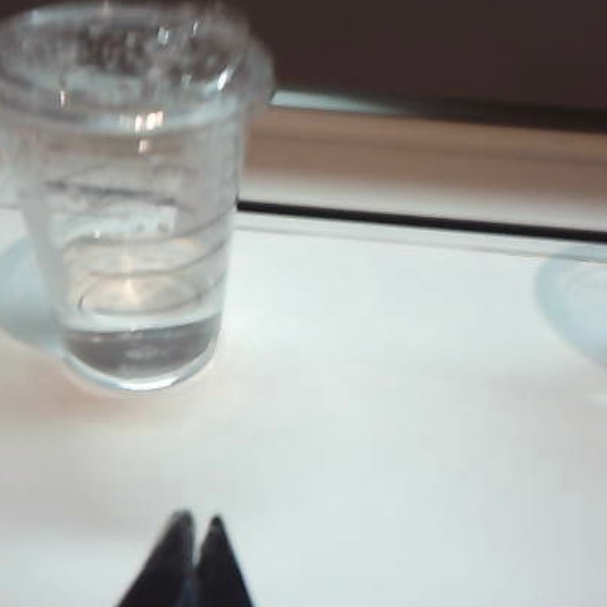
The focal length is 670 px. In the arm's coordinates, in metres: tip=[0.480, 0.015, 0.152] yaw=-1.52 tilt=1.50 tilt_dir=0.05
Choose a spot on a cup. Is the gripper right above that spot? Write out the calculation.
Cup: at (122, 104)
Where the gripper would land: below the image
Offset right in the image ≈ -0.034 m
Offset up in the image ≈ 0.126 m
Image right, in the arm's axes = (cos(yaw), sin(yaw)) = (cos(-1.52), sin(-1.52)) = (0.051, -0.999)
Image up, in the arm's axes = (-sin(yaw), cos(yaw)) = (0.999, 0.051)
Move = offset right × image right + offset up × image up = -0.034 × (0.051, -0.999) + 0.126 × (0.999, 0.051) = (0.124, 0.040) m
New position = tip + move = (0.480, 0.015) + (0.124, 0.040) = (0.604, 0.055) m
Length of the move = √(0.124² + 0.040²) = 0.130 m
Lined up (within 0.02 m)? 0.130 ≥ 0.02, so no
